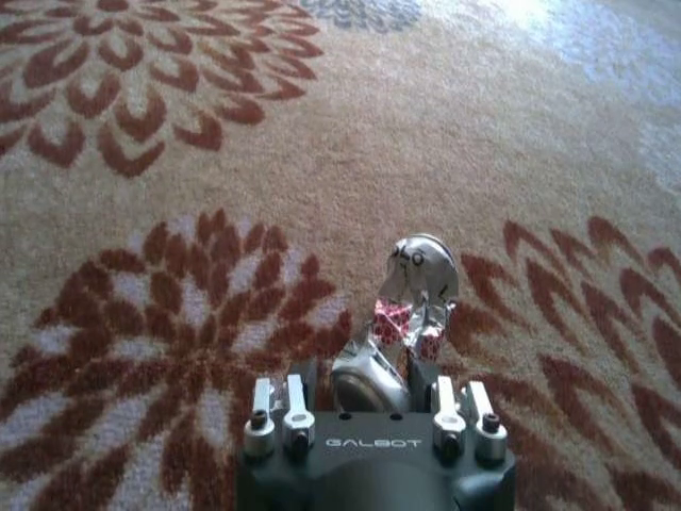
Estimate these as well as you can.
(1) how much farther is the spot at (607, 220) compared to the spot at (85, 161)
Use mm. Just the number.
Solution: 91
(2) Give me the depth of the brown floral carpet at (160, 213). Use mm. Just the number.
Solution: 277
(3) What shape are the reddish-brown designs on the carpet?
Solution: They are shaped like round flowers with many petals.
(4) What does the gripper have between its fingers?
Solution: A crumpled silver can
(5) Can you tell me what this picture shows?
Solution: A dark robot gripper labelled GALBOT is at a crumpled, torn silver can with some pink on it, above a beige carpet with reddish-brown and pale floral patterns.
(6) From where this photo was taken, how far away is the spot at (154, 201)? Use mm. Just the number.
Solution: 283
